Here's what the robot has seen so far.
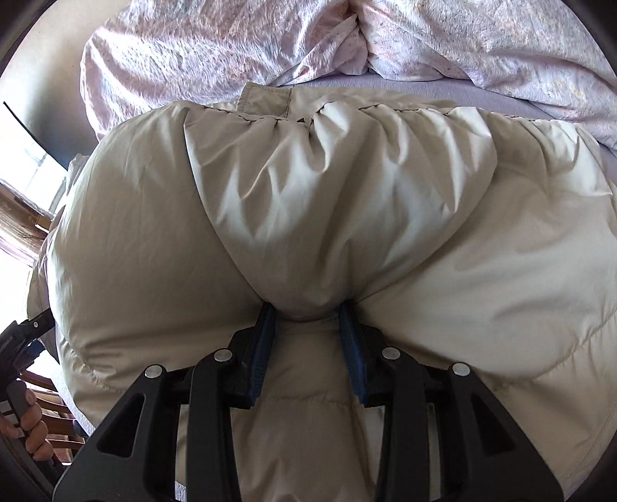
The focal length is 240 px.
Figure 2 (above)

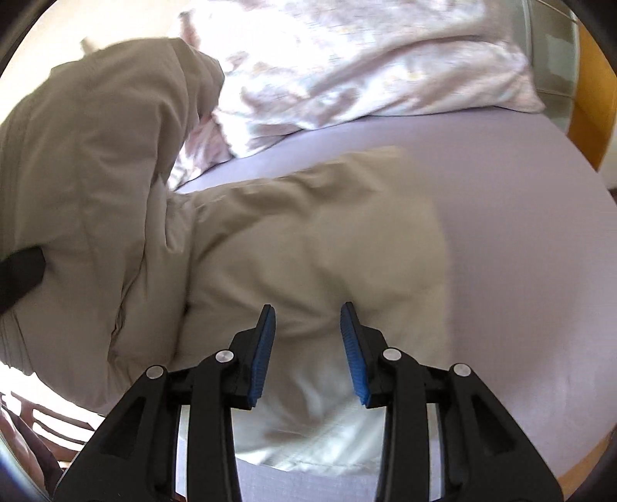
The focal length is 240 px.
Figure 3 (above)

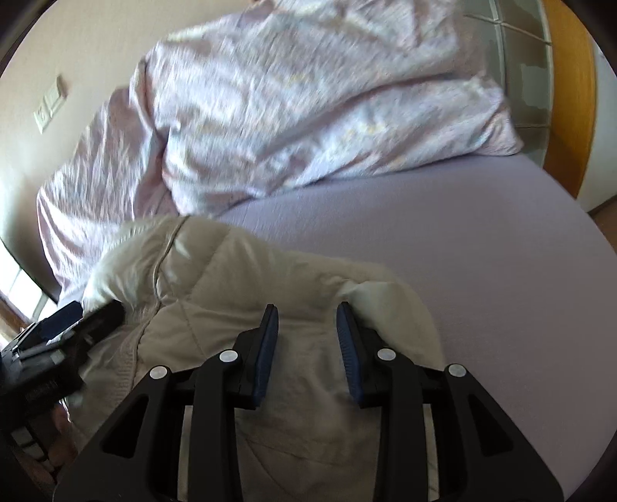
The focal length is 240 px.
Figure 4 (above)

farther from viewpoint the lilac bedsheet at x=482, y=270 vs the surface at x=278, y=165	The surface at x=278, y=165.
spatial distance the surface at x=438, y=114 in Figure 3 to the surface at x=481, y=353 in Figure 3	33.5 cm.
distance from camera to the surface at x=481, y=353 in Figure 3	11.0 cm.
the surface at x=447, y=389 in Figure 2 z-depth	6.1 cm.
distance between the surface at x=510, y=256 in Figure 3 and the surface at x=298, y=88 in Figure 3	34.0 cm.
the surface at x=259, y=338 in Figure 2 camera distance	9.1 cm.
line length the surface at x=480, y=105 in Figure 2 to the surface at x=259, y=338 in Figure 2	28.8 cm.
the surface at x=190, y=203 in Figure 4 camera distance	33.8 cm.
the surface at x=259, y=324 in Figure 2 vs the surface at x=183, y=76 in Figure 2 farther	The surface at x=183, y=76 in Figure 2.
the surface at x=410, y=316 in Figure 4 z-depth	9.8 cm.
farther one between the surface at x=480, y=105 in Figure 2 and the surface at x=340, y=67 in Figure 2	The surface at x=340, y=67 in Figure 2.
